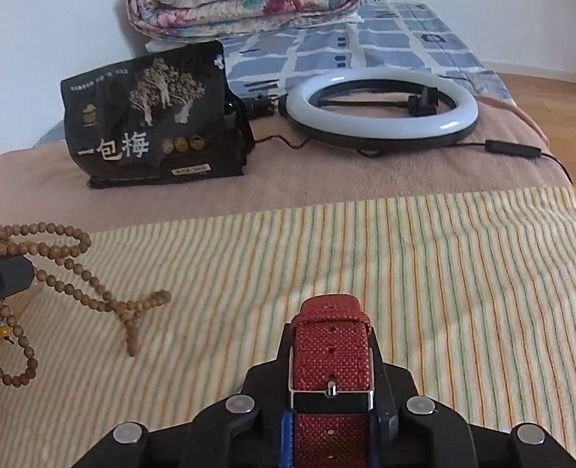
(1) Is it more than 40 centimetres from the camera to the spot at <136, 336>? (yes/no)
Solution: No
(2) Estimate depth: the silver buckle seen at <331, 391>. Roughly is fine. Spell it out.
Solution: Eight centimetres
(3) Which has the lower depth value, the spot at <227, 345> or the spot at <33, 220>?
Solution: The spot at <227, 345>
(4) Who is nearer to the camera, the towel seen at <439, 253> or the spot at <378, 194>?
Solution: The towel seen at <439, 253>
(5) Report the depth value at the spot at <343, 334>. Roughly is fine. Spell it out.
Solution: Nine centimetres
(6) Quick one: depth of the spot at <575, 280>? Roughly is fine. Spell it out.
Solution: Twenty-two centimetres
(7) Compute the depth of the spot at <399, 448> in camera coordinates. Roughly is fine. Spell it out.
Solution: Seven centimetres
